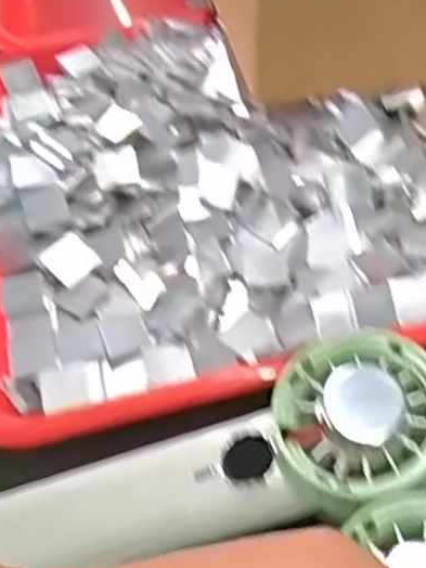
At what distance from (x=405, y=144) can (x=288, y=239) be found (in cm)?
7.2

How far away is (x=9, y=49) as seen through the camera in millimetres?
438

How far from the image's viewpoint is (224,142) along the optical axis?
38.3 centimetres

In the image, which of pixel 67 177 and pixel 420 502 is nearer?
pixel 420 502

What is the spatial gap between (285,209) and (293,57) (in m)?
0.070

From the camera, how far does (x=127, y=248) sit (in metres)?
0.366

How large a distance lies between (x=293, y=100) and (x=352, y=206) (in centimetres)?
6.1

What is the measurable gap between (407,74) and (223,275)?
0.132 metres

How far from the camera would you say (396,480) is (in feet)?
0.799

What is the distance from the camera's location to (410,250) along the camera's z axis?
1.052 ft

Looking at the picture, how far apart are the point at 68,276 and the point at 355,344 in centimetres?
15.0

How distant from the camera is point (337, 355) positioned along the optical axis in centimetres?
27.4

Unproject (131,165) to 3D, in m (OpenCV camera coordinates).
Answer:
(-0.041, -0.061, 0.386)

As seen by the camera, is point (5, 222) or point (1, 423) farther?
point (5, 222)

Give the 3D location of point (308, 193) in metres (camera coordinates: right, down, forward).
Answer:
(0.046, -0.044, 0.353)

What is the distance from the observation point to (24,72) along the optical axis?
43.3 cm

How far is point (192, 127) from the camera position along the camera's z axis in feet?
1.319

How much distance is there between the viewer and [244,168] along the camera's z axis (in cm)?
36.7

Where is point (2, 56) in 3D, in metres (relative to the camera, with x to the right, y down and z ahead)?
(-0.118, -0.128, 0.438)

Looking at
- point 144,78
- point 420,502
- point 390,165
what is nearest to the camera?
point 420,502

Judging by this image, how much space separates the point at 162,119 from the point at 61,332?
12.9 cm

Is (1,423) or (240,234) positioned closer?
(1,423)

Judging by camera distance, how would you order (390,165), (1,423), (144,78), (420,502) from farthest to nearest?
(144,78) > (390,165) > (1,423) > (420,502)
